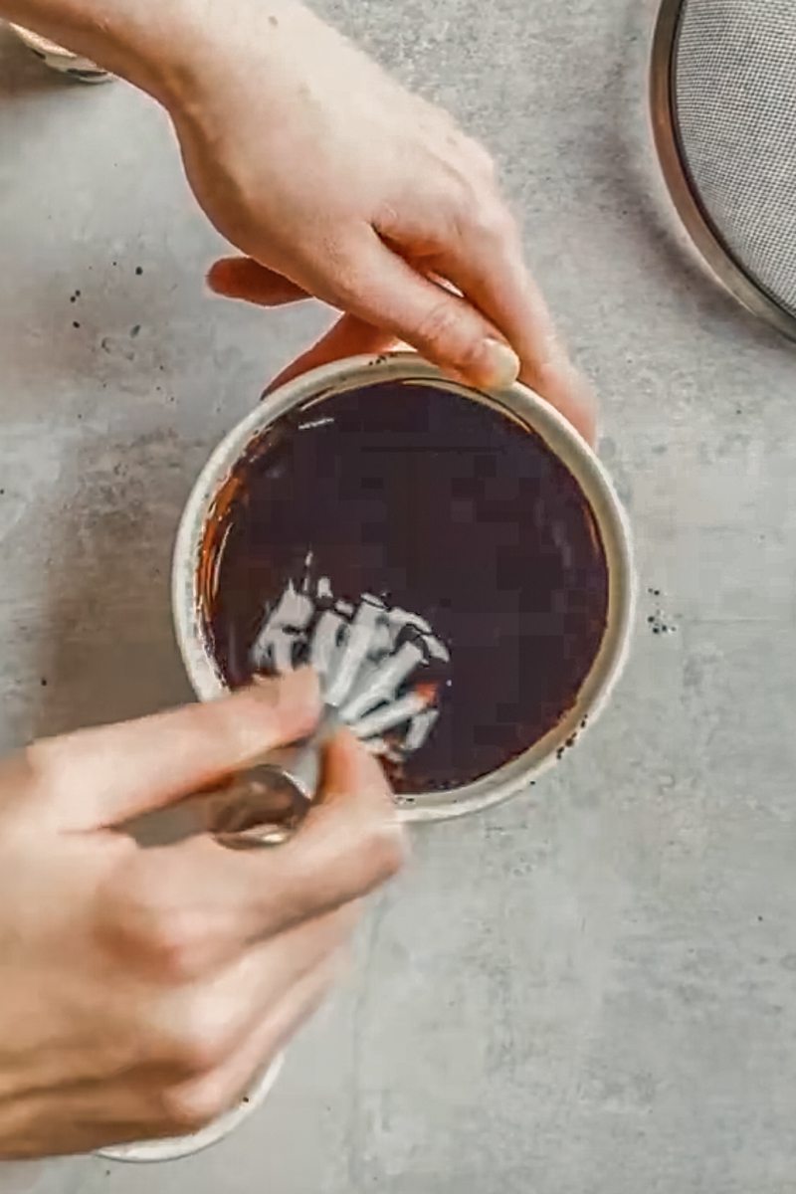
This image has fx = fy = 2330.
How wide does the white ceramic bowl at pixel <551, 438> measure, in cm? Number only. Answer: 15.0
Depth estimate for the white ceramic bowl at pixel <551, 438>, please. Give it in cm. Number only. Answer: 76.5
